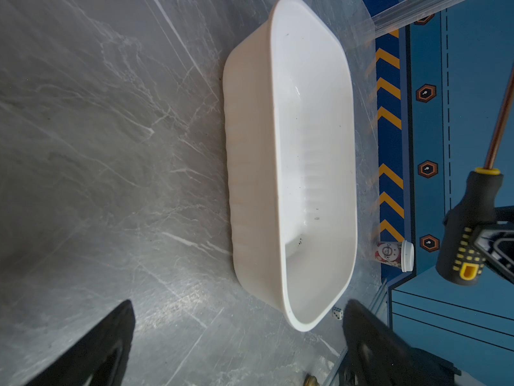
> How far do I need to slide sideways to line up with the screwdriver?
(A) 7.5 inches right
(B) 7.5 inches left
(A) 7.5 inches right
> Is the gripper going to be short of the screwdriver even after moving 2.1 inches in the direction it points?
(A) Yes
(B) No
(A) Yes
